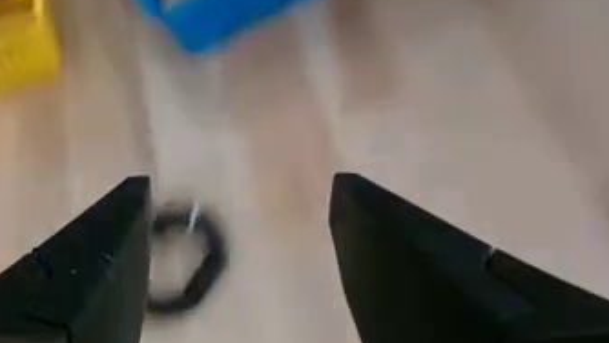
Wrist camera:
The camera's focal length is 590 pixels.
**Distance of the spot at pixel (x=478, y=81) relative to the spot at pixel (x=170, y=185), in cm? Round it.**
16cm.

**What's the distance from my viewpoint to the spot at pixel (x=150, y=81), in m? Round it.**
0.31m.

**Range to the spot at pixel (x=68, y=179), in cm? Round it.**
29cm.

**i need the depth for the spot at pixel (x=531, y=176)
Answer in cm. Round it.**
28cm.

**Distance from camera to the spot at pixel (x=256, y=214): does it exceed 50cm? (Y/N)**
N.

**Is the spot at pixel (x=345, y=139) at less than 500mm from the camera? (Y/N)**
Y.

